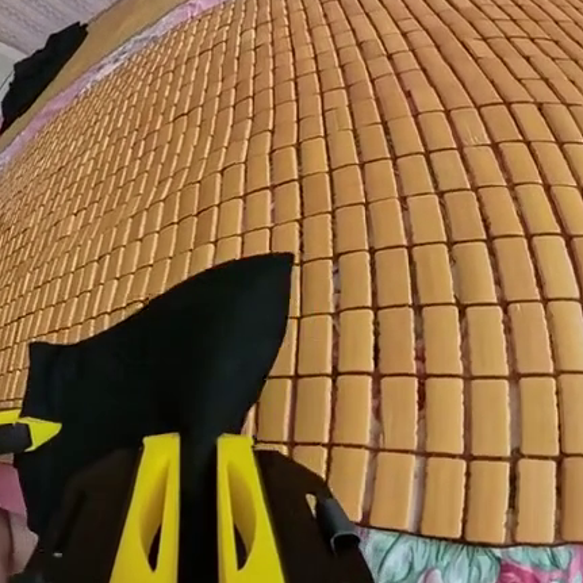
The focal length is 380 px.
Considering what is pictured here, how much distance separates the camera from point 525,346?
187 mm

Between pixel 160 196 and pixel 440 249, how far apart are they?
11.19 inches

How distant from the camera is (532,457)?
160 mm

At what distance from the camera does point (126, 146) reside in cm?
51.8

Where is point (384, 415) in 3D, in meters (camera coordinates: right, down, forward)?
(0.052, 0.062, 0.196)

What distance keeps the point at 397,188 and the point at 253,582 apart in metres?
0.260

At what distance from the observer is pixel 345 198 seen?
0.283m

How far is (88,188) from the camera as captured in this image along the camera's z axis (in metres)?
0.522

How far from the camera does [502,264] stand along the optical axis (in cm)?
21.3

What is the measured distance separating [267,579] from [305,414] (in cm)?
15.5

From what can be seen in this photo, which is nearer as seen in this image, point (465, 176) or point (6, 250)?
point (465, 176)

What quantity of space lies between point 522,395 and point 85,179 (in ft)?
1.988

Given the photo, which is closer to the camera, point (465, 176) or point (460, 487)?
point (460, 487)

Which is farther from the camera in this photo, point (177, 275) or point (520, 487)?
point (177, 275)

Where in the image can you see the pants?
[160,369]

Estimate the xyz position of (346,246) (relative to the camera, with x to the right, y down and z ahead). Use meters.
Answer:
(0.036, -0.030, 0.260)

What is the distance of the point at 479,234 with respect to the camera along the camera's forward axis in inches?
8.98

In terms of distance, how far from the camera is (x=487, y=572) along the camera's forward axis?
0.140 meters
